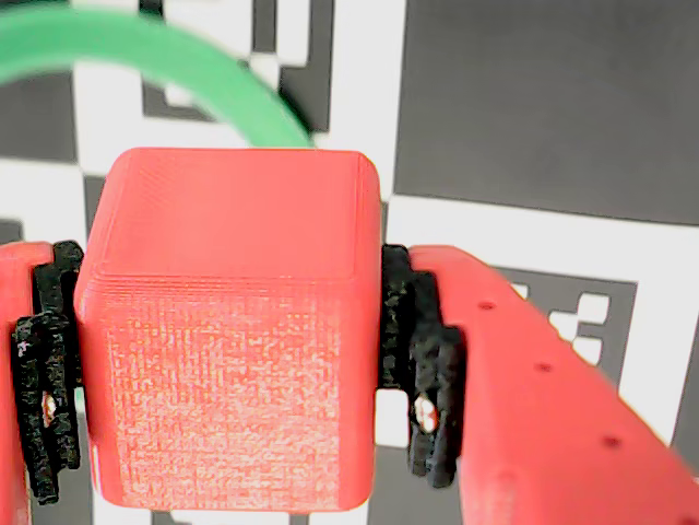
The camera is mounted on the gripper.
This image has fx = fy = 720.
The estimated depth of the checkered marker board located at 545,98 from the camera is 15.9 cm.
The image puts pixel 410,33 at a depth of 15.4 cm.
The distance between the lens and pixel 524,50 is 15.4 cm.
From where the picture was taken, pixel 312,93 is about 15.9 cm away.
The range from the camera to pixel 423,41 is 15.4 cm.
